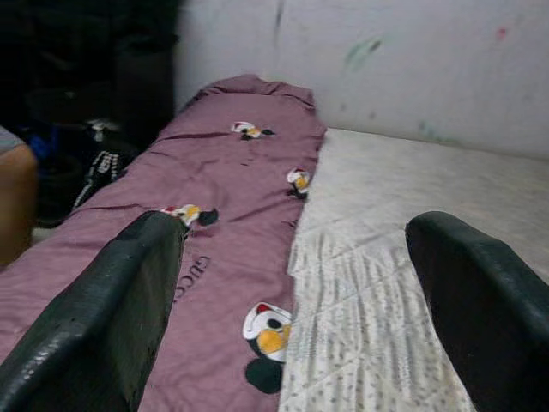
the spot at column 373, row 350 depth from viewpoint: 50.2 cm
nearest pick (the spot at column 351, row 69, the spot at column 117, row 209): the spot at column 117, row 209
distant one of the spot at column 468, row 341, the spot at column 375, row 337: the spot at column 375, row 337
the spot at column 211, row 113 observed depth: 108.1 cm
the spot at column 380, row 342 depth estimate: 51.5 cm
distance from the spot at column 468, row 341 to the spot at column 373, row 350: 47.6 cm
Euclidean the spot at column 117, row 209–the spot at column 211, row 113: 48.6 cm
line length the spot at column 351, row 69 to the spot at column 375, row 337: 94.9 cm
